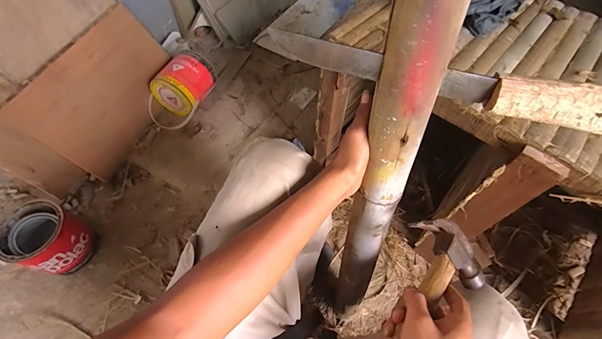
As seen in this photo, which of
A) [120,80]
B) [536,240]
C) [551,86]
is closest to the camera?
[551,86]

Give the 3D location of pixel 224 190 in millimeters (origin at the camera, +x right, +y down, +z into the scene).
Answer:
(-100, 28, 402)

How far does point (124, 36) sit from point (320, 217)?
0.90 m

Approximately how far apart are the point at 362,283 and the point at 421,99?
425 mm

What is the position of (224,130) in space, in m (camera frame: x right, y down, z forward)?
(-0.254, -0.128, 1.009)

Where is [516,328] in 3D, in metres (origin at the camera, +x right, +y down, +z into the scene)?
(0.271, 0.199, 0.381)

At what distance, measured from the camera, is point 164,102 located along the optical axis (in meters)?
0.98

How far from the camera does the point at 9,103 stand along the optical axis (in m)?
0.71

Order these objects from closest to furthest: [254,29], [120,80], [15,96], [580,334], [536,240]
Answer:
[580,334], [15,96], [536,240], [120,80], [254,29]

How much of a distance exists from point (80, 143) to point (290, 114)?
2.048 feet

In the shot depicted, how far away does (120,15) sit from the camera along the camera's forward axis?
2.995 feet

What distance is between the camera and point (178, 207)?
2.973 feet

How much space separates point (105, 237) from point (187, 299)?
0.69 m

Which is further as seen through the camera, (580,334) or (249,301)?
(580,334)

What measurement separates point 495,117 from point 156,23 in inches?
46.07

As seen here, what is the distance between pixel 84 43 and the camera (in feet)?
2.72

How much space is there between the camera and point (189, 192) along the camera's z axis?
3.008 ft

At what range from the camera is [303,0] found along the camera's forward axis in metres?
1.38

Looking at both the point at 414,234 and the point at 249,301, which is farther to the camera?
the point at 414,234

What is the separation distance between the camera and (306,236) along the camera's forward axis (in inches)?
14.77

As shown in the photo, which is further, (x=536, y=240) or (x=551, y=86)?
(x=536, y=240)

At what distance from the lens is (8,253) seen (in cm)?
69.5

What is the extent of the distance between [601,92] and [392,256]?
58.4cm
